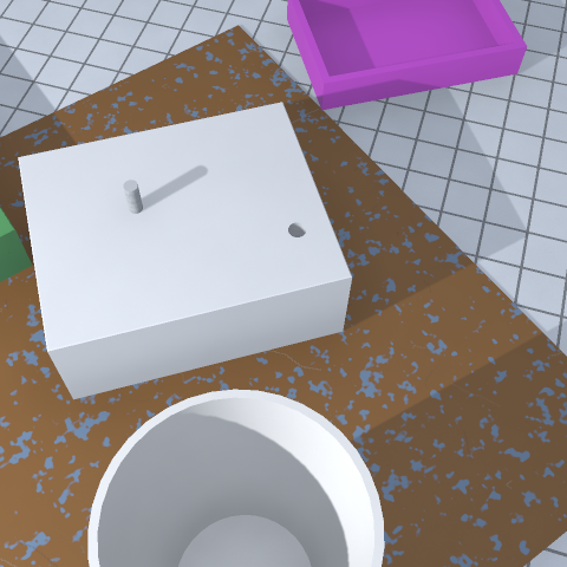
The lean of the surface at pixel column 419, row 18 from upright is 90 deg.
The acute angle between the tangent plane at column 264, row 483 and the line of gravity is 8 deg.
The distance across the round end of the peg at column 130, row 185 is 0.7 cm.
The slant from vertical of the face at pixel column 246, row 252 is 90 deg.
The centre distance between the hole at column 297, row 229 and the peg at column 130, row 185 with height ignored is 7.6 cm.
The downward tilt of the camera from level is 59 deg.
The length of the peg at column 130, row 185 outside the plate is 1.7 cm.
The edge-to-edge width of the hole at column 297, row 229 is 0.8 cm.
